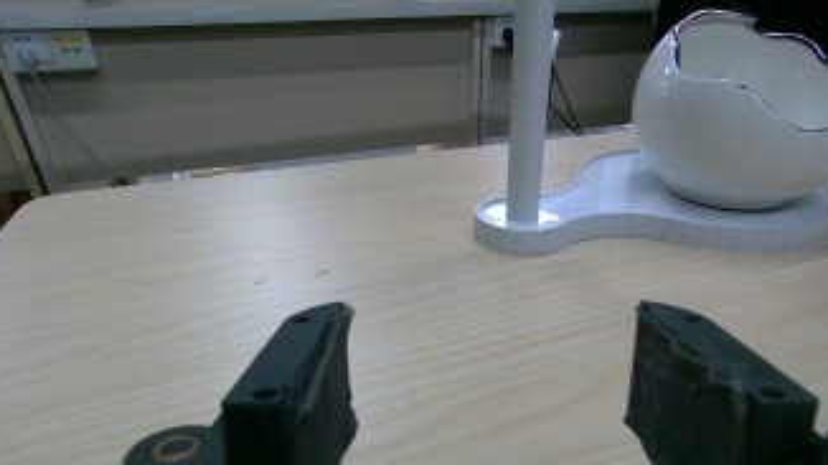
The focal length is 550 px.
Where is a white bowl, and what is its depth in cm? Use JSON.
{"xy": [755, 115], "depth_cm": 29.1}
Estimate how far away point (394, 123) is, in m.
1.65
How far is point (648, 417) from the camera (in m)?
0.10
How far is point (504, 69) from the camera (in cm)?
168.0
